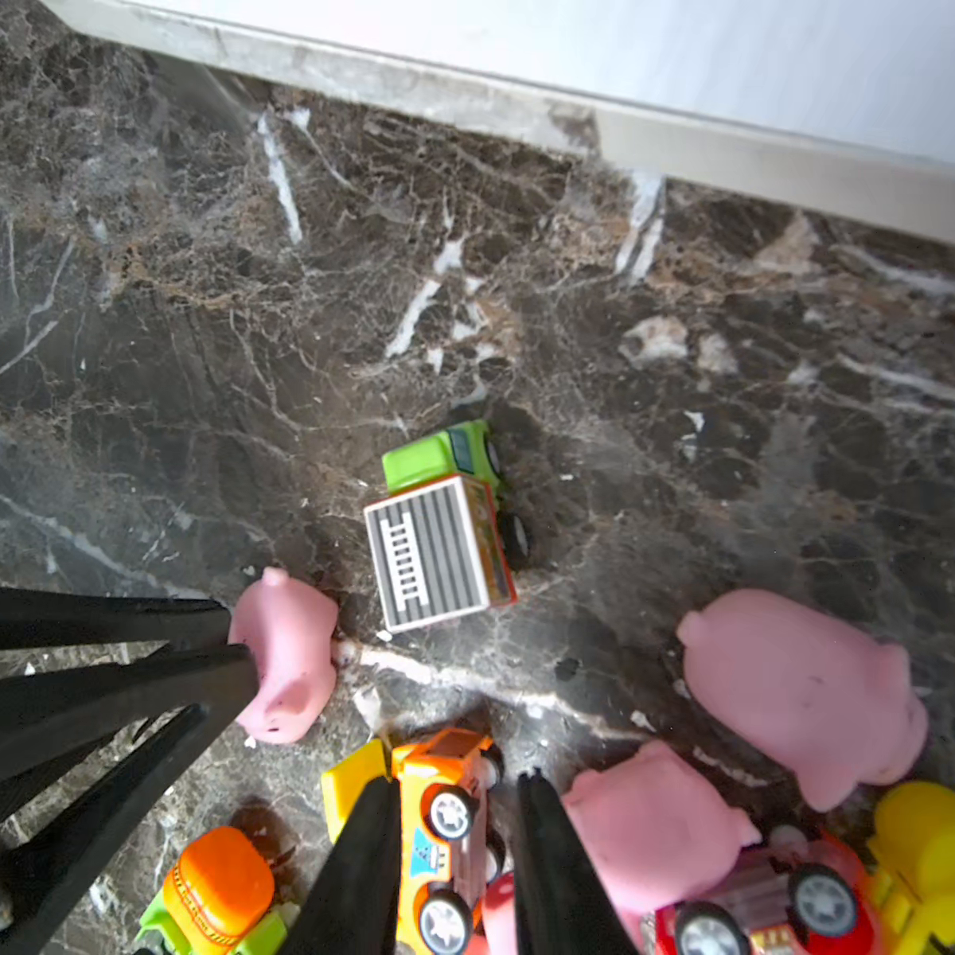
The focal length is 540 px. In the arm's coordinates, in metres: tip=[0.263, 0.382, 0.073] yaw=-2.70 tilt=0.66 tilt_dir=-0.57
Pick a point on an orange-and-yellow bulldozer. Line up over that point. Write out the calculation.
Orange-and-yellow bulldozer: pixel (440, 785)
Where the gripper would land: (533, 703)
Gap right in the image ≈ -0.016 m
Gap up in the image ≈ -0.013 m
Image right, in the arm's axes = (cos(yaw), sin(yaw)) = (cos(-2.70), sin(-2.70)) = (-0.904, -0.427)
Image up, in the arm's axes = (-sin(yaw), cos(yaw)) = (0.427, -0.904)
Move = gap right × image right + gap up × image up = -0.016 × (-0.904, -0.427) + (-0.013) × (0.427, -0.904) = (0.009, 0.019) m
Goal = tip + move = (0.263, 0.382) + (0.009, 0.019) = (0.272, 0.401) m
Distance to move = √(0.009² + 0.019²) = 0.021 m
Lined up before moving (within 0.02 m)? 0.021 ≥ 0.02, so no
